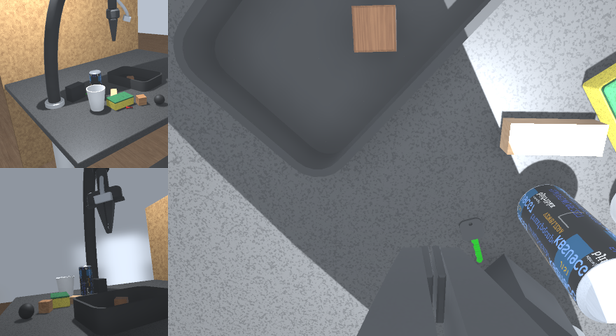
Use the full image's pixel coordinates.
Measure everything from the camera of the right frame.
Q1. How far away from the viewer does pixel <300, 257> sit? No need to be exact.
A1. 38 cm.

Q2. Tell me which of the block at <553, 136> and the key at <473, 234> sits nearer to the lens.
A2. The block.

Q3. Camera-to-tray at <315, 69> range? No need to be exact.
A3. 31 cm.

